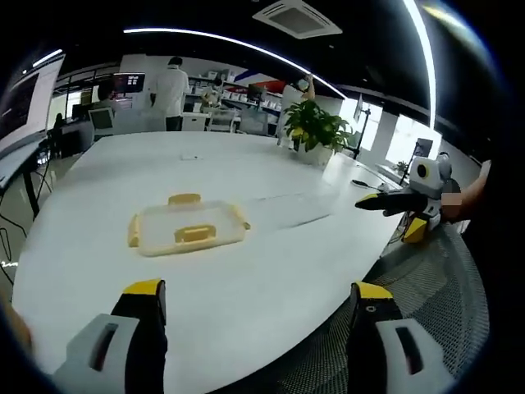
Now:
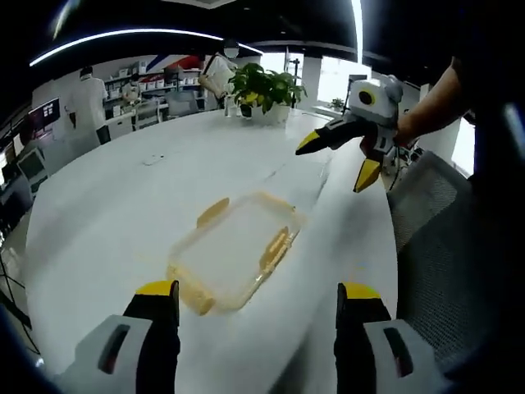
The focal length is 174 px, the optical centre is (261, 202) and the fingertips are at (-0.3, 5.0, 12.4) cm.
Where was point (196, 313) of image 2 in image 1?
[127, 243]
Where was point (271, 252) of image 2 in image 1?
[186, 233]
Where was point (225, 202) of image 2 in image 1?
[194, 196]
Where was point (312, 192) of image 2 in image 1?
[282, 224]
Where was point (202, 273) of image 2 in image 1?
[148, 229]
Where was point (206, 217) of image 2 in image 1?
[176, 200]
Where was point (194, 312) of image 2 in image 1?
[126, 243]
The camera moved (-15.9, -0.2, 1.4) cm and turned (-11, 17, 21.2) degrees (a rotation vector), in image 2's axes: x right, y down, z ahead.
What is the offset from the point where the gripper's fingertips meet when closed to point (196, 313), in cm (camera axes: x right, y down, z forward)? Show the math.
Same point in image 1: (127, 243)
Lens distortion: too large to triangulate
Depth by eye ≈ 14.1 cm
Right of the camera ≈ -6.5 cm
Down from the camera ≈ 11.1 cm
Offset = (right, down, depth) - fingertips = (-6.5, 11.1, 14.1) - (-0.3, 5.0, 12.4) = (-6.2, 6.1, 1.7) cm
Between the fingers? no
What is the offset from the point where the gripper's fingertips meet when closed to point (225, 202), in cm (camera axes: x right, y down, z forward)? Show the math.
Same point in image 1: (194, 196)
Lens distortion: small
Corrected for the turn = (194, 196) rotated by (11, -17, -21.2) degrees = (121, 199)
Shift in x = 121 - 225 = -104 px
Pixels from centre = 121 - 261 = -140 px
Depth = (focal length * move right - pixels from centre * move ahead) / shift = (174 * (-15.9) - (-140) * 1.4) / (-104) = (-2766.6 - (-196)) / (-104) = -2570.6 / (-104) = 24.7 cm
Right of the camera = (x - centre x) * depth / focal length = (225 - 261) * 24.7 / 174 = -5.1 cm
Down from the camera = (y - centre y) * depth / focal length = (202 - 202) * 24.7 / 174 = 0.0 cm
Offset = (right, down, depth) - fingertips = (-5.1, 0.0, 24.7) - (-0.3, 5.0, 12.4) = (-4.8, -5.0, 12.3) cm
Between the fingers? no
